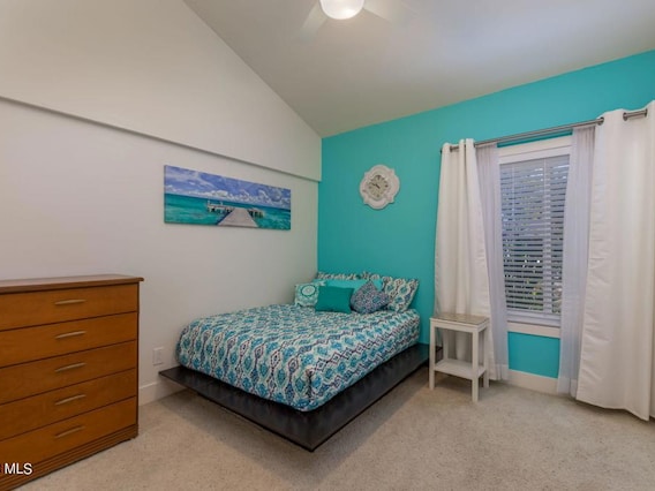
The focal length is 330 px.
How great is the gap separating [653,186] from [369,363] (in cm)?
229

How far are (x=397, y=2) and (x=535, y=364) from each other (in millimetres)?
3071

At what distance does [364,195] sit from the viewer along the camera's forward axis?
3.86 metres

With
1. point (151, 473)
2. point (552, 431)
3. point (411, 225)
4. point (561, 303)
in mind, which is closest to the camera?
point (151, 473)

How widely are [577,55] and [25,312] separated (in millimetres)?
3987

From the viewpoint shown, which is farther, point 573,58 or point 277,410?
point 573,58

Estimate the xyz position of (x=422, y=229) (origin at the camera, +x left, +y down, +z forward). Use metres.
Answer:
(-0.99, -0.16, 3.47)

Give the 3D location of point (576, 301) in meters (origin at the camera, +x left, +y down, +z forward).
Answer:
(-1.94, 0.44, 2.65)

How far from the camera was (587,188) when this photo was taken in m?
2.60

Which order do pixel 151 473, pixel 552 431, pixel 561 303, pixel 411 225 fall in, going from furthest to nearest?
pixel 411 225
pixel 561 303
pixel 552 431
pixel 151 473

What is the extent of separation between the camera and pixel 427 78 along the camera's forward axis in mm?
3036

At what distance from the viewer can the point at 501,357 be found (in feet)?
9.73

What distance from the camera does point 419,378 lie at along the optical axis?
3.11m

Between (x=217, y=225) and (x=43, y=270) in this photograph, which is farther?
(x=217, y=225)

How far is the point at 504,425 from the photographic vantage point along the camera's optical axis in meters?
2.30

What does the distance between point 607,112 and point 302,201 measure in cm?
289

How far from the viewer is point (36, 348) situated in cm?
168

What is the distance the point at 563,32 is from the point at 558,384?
8.75ft

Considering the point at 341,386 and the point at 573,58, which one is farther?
the point at 573,58

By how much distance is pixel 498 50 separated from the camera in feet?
8.60

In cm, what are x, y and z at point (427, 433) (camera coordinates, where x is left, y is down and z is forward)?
(-65, 124, 220)

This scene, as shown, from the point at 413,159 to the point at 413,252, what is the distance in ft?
3.25

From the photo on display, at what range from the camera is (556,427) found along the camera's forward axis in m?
2.29
